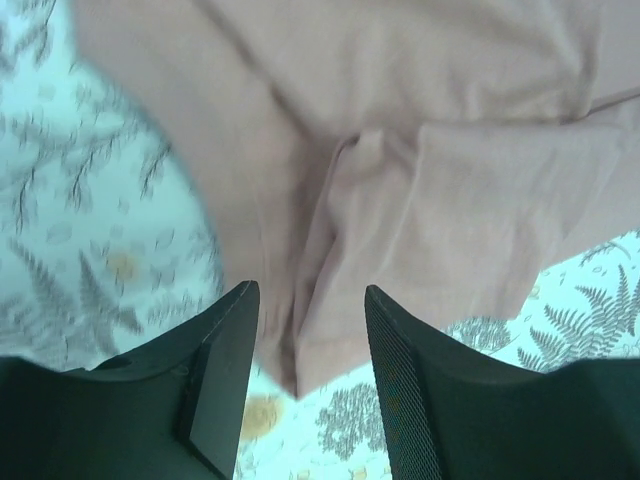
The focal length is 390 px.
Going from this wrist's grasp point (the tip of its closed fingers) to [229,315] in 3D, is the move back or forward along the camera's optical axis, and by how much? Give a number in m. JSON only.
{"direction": "back", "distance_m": 0.042}

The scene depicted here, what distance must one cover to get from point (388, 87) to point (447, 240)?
0.09 meters

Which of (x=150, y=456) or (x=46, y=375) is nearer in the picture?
(x=46, y=375)

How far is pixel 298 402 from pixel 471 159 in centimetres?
17.2

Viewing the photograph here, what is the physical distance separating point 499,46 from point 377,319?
0.558 feet

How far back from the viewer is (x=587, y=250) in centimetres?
28.1

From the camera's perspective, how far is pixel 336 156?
0.605ft

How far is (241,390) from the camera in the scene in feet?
0.41

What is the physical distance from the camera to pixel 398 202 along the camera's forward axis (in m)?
0.18

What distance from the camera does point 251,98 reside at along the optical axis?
0.603ft

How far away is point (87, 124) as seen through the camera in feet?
0.55

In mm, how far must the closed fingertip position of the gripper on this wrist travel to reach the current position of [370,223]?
53

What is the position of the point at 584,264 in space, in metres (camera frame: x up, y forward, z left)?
(-0.015, 0.284, -0.200)

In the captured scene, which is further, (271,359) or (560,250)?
(560,250)

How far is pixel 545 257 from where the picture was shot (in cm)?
24.8

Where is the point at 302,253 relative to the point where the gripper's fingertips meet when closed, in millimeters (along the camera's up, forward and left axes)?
(13, 63, 4)

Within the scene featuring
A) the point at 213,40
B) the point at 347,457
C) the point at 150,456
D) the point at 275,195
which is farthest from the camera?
the point at 347,457

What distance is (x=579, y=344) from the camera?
1.014 feet

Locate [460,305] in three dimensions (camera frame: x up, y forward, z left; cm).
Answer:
(-3.8, 24.3, -9.2)

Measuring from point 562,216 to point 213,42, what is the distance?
0.736ft

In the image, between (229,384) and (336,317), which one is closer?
(229,384)

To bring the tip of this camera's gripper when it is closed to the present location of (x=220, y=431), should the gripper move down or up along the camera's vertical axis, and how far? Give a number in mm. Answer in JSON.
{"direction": "down", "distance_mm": 29}

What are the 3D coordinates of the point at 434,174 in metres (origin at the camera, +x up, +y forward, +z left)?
(0.034, 0.192, -0.060)

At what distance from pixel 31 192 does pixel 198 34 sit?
0.10 metres

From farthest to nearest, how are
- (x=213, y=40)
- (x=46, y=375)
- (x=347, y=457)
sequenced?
(x=347, y=457)
(x=213, y=40)
(x=46, y=375)

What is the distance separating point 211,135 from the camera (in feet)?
0.60

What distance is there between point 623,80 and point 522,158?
11.2cm
